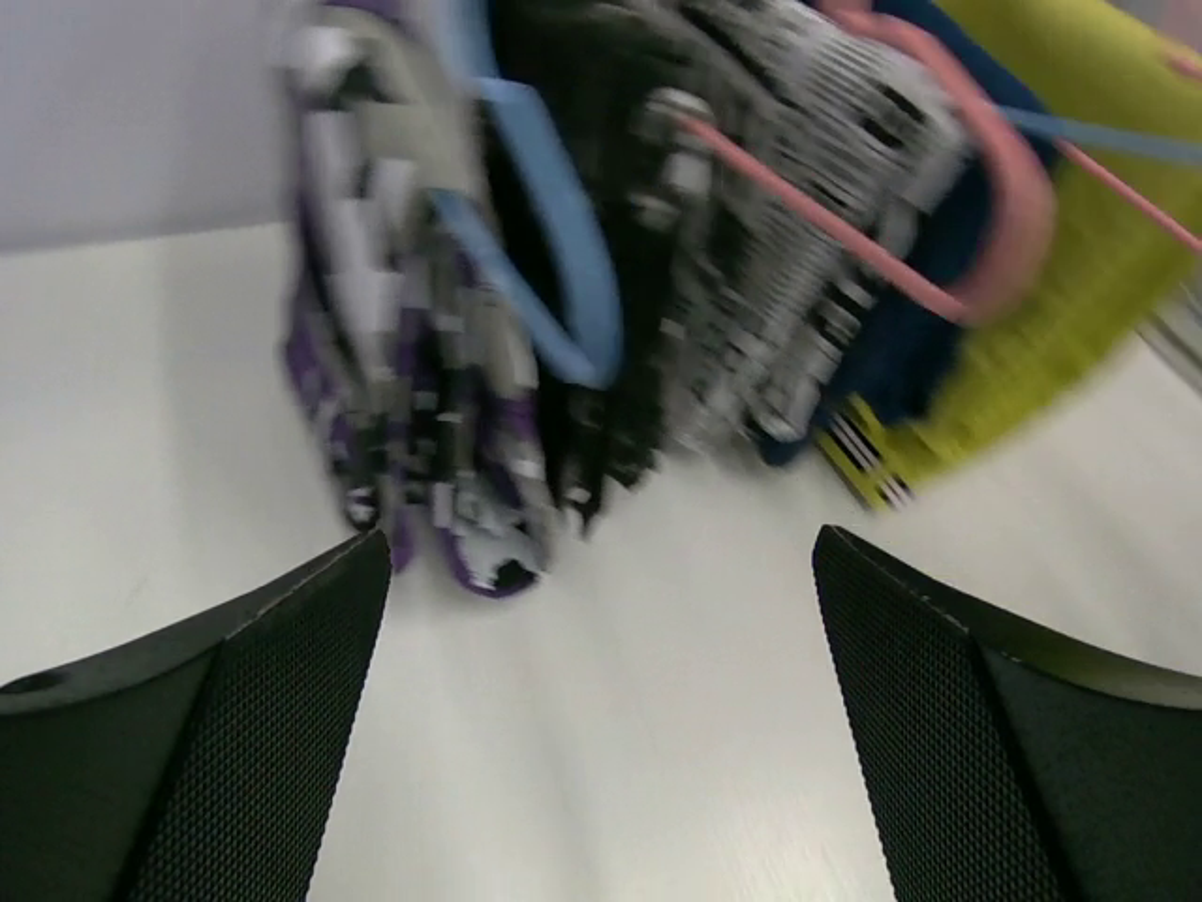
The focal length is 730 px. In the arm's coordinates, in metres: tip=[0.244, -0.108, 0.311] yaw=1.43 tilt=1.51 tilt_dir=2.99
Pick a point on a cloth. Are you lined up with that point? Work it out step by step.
Cloth: at (1082, 55)
Spot straight below the gripper: (529, 814)
Error right in the image ~ 0.274 m
Error up in the image ~ 0.332 m
Image right, in the arm's axes = (cos(yaw), sin(yaw)) = (cos(1.43), sin(1.43)) = (0.140, 0.990)
Image up, in the arm's axes = (-sin(yaw), cos(yaw)) = (-0.990, 0.140)
Move = error right * image right + error up * image up = 0.274 * (0.140, 0.990) + 0.332 * (-0.990, 0.140) = (-0.290, 0.318) m
New position = tip + move = (0.244, -0.108) + (-0.290, 0.318) = (-0.046, 0.210) m
Length of the move = sqrt((-0.290)**2 + 0.318**2) = 0.430 m
Lined up (within 0.02 m)? 0.430 >= 0.02, so no
